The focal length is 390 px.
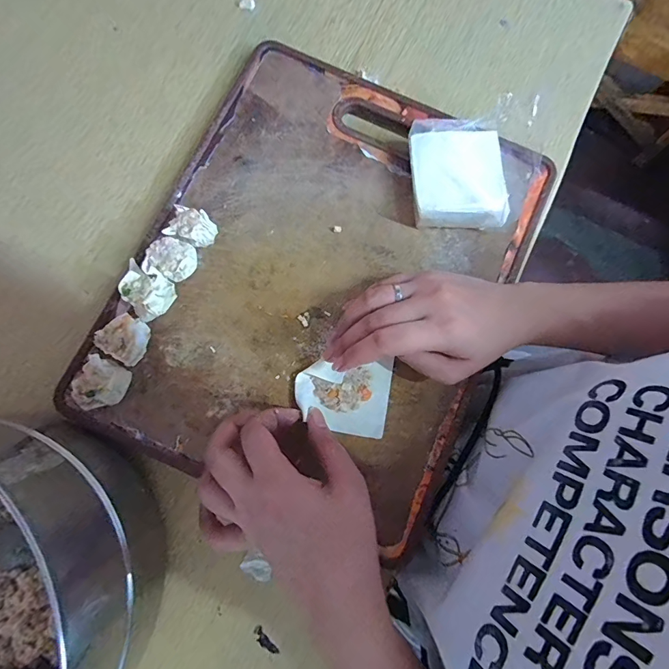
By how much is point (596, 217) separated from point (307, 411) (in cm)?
159.7

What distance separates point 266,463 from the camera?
25.0 cm

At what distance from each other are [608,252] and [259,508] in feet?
5.41

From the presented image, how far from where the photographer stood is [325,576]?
22.1 cm

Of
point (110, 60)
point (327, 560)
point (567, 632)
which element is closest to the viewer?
point (567, 632)

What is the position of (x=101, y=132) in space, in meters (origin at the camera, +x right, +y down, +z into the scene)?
(-0.217, -0.189, 0.362)

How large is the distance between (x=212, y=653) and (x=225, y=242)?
12.60 inches

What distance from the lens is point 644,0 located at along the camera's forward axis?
3.688 ft

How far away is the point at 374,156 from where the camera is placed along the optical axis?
13.74 inches

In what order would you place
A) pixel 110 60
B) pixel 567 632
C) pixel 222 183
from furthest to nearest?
1. pixel 110 60
2. pixel 222 183
3. pixel 567 632

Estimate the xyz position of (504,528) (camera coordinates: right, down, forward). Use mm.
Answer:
(100, 115, 230)

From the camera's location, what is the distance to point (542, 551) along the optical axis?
0.21m

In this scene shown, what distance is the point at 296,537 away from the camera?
22.4 centimetres

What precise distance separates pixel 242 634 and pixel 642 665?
0.26m

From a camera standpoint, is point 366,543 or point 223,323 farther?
point 223,323

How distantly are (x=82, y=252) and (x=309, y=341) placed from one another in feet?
0.72

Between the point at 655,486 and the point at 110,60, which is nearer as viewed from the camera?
the point at 655,486

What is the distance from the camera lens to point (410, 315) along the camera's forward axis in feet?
0.86

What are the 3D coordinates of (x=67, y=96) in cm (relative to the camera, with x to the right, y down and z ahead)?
(-25.3, -22.6, 36.8)

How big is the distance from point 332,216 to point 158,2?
11.30 inches

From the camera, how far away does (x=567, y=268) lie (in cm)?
145.7

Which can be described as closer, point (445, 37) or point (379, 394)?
point (379, 394)

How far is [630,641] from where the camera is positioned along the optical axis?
0.17 meters
